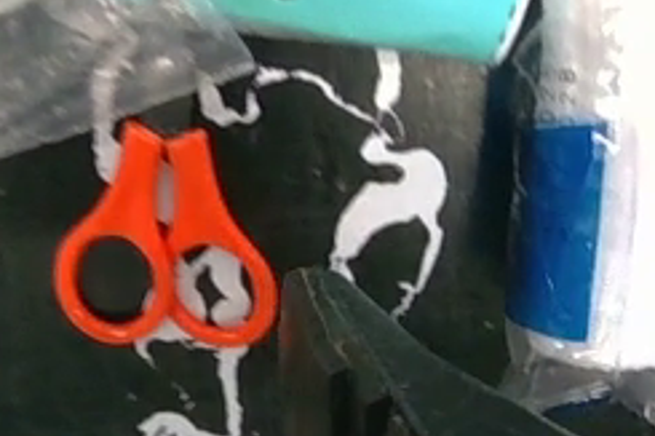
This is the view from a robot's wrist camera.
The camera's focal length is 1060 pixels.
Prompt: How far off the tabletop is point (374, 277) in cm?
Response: approx. 0.0 centimeters

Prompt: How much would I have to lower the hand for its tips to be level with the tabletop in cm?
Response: approx. 5.2 centimeters

